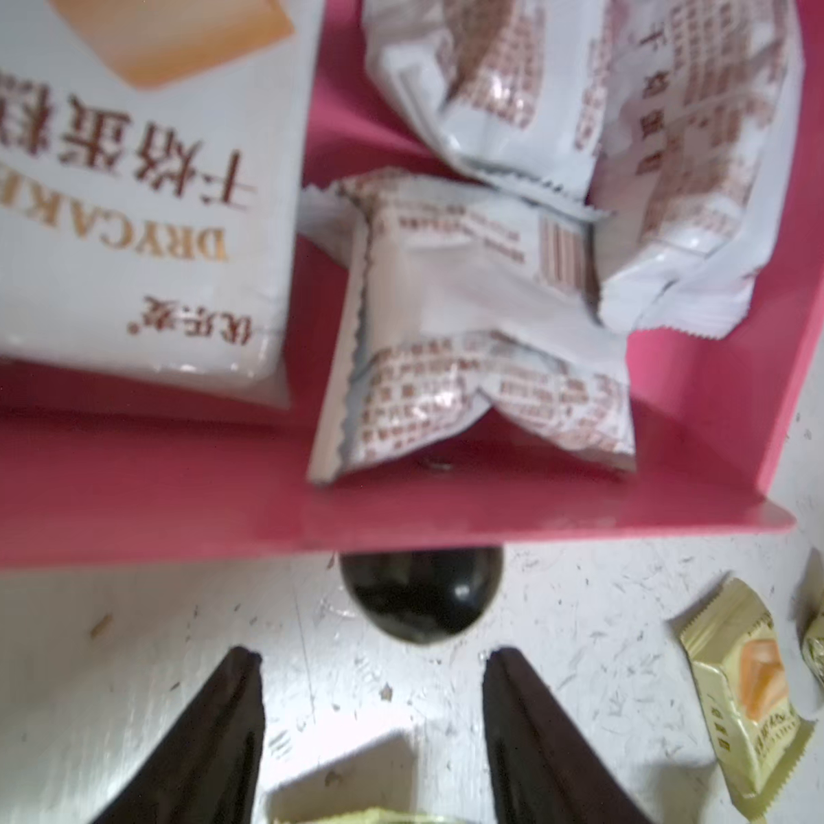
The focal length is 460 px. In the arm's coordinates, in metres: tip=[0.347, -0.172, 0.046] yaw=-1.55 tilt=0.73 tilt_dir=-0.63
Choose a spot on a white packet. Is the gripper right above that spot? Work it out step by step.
White packet: at (101, 130)
Where the gripper would land: (317, 619)
Error right in the picture ~ -0.052 m
Error up in the picture ~ 0.076 m
Picture right, in the arm's axes = (cos(yaw), sin(yaw)) = (cos(-1.55), sin(-1.55)) = (0.021, -1.000)
Picture up, in the arm's axes = (-sin(yaw), cos(yaw)) = (1.000, 0.021)
Move = error right * picture right + error up * picture up = -0.052 * (0.021, -1.000) + 0.076 * (1.000, 0.021) = (0.075, 0.054) m
Goal = tip + move = (0.347, -0.172) + (0.075, 0.054) = (0.422, -0.118) m
Distance to move = sqrt(0.075**2 + 0.054**2) = 0.092 m
Lined up (within 0.02 m)? 0.092 >= 0.02, so no
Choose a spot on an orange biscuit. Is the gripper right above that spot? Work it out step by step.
Orange biscuit: at (161, 41)
Where the gripper would land: (317, 619)
Error right in the picture ~ -0.046 m
Error up in the picture ~ 0.087 m
Picture right, in the arm's axes = (cos(yaw), sin(yaw)) = (cos(-1.55), sin(-1.55)) = (0.021, -1.000)
Picture up, in the arm's axes = (-sin(yaw), cos(yaw)) = (1.000, 0.021)
Move = error right * picture right + error up * picture up = -0.046 * (0.021, -1.000) + 0.087 * (1.000, 0.021) = (0.086, 0.048) m
Goal = tip + move = (0.347, -0.172) + (0.086, 0.048) = (0.433, -0.124) m
Distance to move = sqrt(0.086**2 + 0.048**2) = 0.098 m
Lined up (within 0.02 m)? 0.098 >= 0.02, so no
